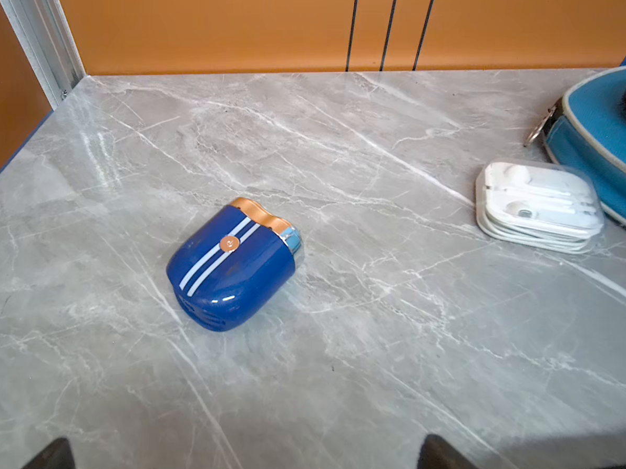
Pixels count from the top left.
Of the spot at column 618, row 343 and the spot at column 62, row 85, which sits deeper in the scene? Answer: the spot at column 62, row 85
What's the camera depth reading for the spot at column 458, row 369? A rough figure will do. Answer: 0.18 metres
How far apart are the spot at column 62, row 85 and the spot at column 249, row 227 in real space, point to point? A rough figure will do. Answer: 0.37 metres
Assess if the spot at column 79, row 285 is at a larger distance from the camera than the spot at column 146, row 366. True or false? Answer: true
how far away is the spot at column 458, row 369 from the spot at column 146, row 366
A rough figure will do. Answer: 0.15 metres
distance from camera to the spot at column 249, row 227? A rough figure will do. Answer: 0.19 metres
What distance is the spot at column 582, row 382 from the camera at? A rough figure will do. Answer: 0.18 metres
